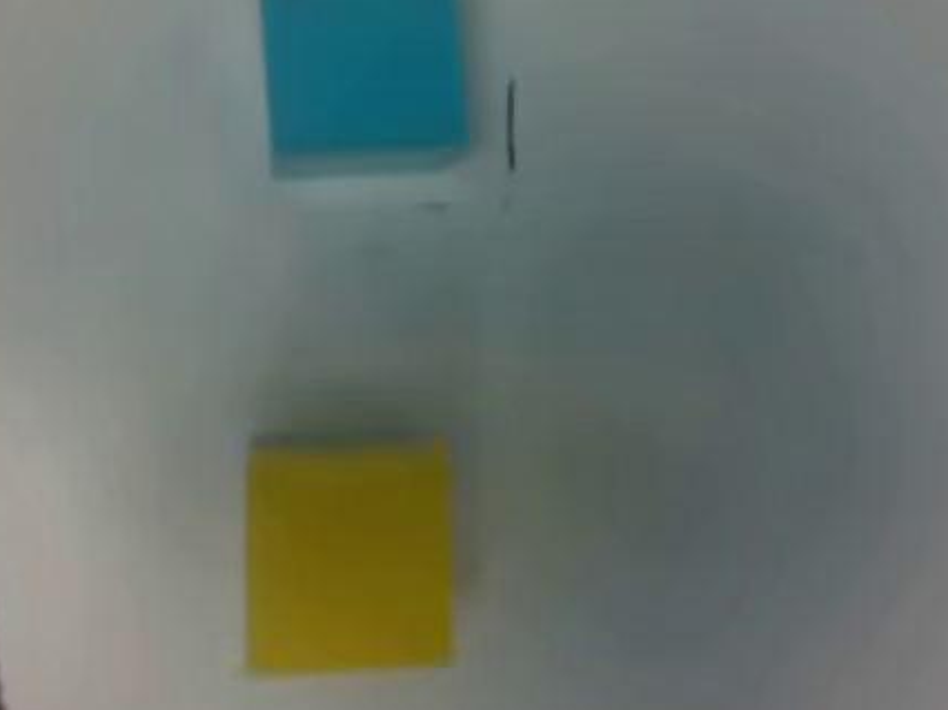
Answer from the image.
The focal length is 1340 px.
**Question:** is the yellow cube located at (348, 524) over 4in wide
**Answer:** no

**Question:** What's the z-distance of the small matte light blue cube located at (368, 90) from the camera?
**Answer:** 10.5in

**Question:** How far from the camera would you say the yellow cube located at (348, 524) is?
**Answer:** 10.2in

**Question:** Compute the norm of the vector from the small matte light blue cube located at (368, 90) to the yellow cube located at (348, 524).
**Answer:** 3.3in

